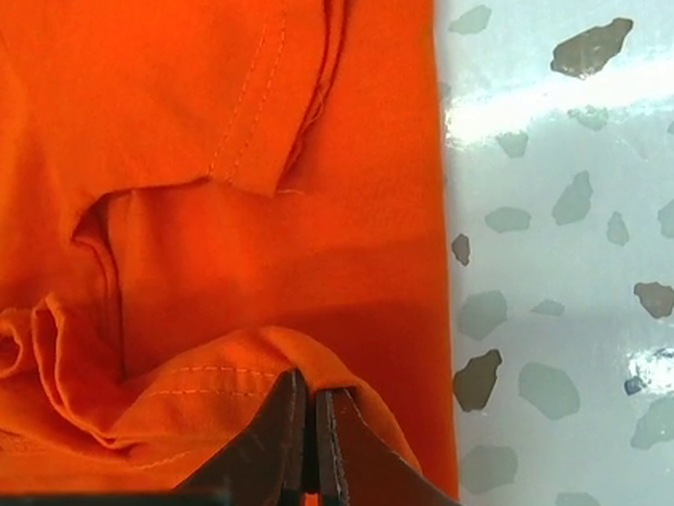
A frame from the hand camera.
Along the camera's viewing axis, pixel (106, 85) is 0.192m out.
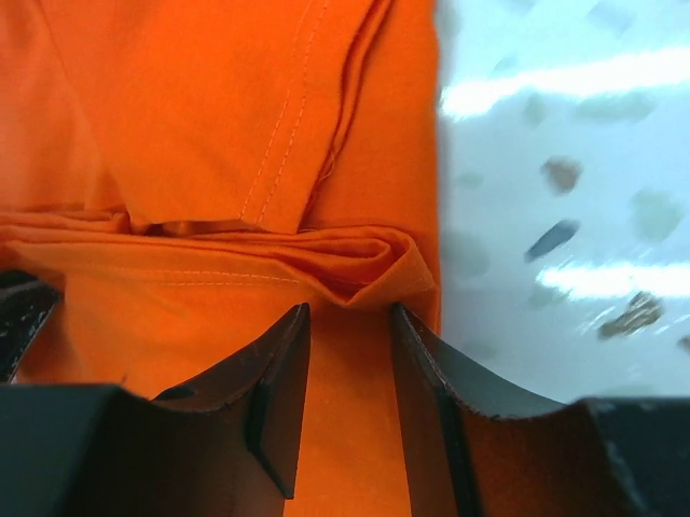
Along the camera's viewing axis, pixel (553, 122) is 0.121m out.
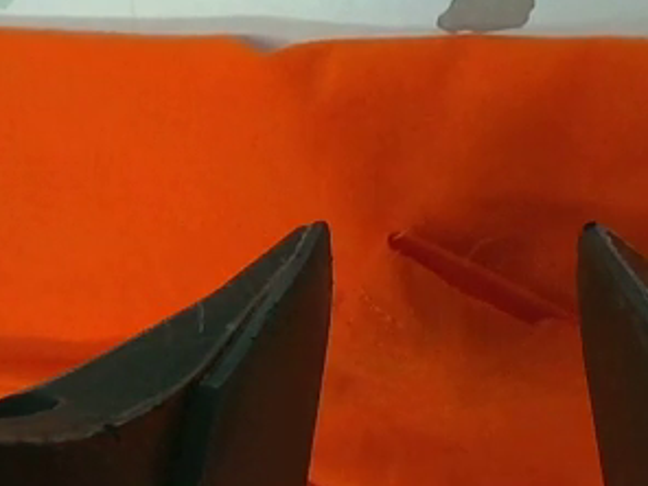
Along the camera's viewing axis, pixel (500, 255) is 0.177m out.
